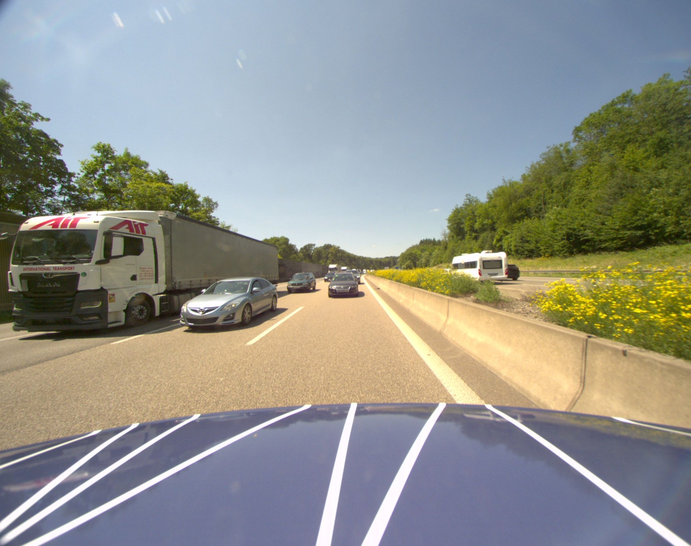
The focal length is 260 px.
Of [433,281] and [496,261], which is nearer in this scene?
[433,281]

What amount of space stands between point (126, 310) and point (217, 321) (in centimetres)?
332

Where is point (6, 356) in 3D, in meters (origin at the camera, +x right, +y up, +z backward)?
(-7.75, -1.92, -6.29)

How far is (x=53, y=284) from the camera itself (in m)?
7.34

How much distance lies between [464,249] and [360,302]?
62966 millimetres

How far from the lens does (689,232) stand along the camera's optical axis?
2065 cm

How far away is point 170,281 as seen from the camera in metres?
10.1

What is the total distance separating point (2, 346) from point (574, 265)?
4227 cm

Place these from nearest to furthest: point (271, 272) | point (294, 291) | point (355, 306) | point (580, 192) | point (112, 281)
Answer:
point (112, 281)
point (355, 306)
point (294, 291)
point (271, 272)
point (580, 192)

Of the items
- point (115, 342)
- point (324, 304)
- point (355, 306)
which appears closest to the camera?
point (115, 342)

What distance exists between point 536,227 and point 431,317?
147ft

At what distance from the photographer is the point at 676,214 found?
23077 millimetres

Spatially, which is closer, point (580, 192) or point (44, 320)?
point (44, 320)

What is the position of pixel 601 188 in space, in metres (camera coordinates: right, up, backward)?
(32.89, 10.75, -32.40)

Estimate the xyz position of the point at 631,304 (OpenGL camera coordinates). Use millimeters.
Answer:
(2970, -323, -2608)

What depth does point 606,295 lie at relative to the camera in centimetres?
281

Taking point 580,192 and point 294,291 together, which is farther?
point 580,192

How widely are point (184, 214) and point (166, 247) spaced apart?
23368mm

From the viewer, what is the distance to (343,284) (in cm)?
1538

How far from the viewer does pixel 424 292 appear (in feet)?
28.7

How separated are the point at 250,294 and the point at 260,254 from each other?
1120 cm

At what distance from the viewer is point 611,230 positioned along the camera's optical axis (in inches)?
1036

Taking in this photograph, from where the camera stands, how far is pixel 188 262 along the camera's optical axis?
11.1 metres
